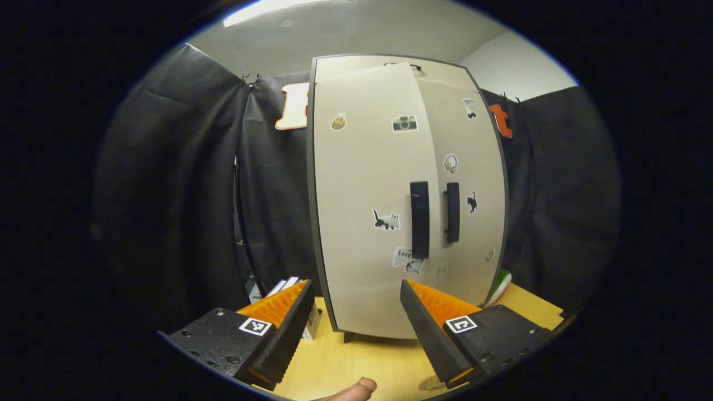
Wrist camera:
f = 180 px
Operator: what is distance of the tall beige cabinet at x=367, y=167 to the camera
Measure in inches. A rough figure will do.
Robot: 12 in.
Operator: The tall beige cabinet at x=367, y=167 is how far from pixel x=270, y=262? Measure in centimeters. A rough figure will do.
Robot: 67 cm.
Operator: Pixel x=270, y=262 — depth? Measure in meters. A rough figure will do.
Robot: 0.69 m.
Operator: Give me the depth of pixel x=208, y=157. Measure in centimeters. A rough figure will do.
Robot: 50 cm.
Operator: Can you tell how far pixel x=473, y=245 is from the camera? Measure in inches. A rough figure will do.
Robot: 13 in.
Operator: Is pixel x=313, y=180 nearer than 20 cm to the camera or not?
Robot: No.
